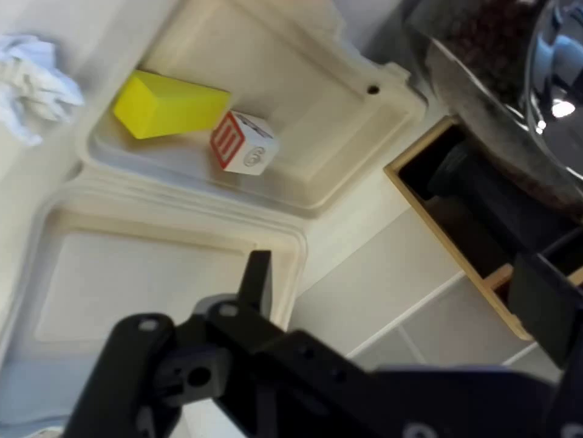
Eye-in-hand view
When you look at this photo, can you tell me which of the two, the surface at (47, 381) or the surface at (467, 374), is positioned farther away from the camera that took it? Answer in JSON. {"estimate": "surface at (47, 381)"}
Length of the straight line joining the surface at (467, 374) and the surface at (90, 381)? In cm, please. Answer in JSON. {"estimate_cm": 7.8}
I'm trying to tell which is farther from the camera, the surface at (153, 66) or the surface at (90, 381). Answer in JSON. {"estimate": "surface at (153, 66)"}
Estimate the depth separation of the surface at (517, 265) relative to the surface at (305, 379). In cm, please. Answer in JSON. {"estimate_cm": 7.2}
